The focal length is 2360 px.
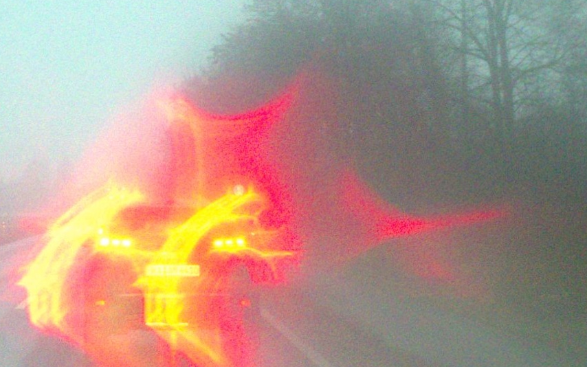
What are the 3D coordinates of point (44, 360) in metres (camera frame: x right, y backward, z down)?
(-2.33, -21.94, 1.65)

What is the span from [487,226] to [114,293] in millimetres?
26275

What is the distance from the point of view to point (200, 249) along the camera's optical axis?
72.3 feet

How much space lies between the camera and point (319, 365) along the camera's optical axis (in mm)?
22176

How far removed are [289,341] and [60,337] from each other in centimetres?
216

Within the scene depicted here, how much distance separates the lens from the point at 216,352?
72.9 feet

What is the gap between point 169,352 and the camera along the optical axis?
2192 centimetres

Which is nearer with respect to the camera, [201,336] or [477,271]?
[201,336]

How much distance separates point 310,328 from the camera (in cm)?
2208

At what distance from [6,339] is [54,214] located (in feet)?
4.12

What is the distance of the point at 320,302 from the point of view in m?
22.1

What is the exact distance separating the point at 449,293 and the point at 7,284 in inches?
922

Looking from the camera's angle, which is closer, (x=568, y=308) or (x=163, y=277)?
(x=163, y=277)

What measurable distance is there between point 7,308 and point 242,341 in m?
2.24

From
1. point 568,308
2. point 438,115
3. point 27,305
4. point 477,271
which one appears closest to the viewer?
point 27,305

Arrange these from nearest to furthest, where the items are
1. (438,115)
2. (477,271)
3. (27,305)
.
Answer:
(27,305)
(477,271)
(438,115)

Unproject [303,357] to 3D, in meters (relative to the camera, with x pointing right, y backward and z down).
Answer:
(0.09, -22.17, 1.63)

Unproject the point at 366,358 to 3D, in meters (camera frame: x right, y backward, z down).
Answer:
(0.69, -22.31, 1.65)

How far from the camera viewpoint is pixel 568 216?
37.0 metres

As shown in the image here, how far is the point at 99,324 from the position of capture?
22.0 m

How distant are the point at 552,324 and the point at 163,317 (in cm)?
1434

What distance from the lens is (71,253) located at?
2208 cm

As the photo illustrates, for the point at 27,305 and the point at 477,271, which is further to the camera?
the point at 477,271
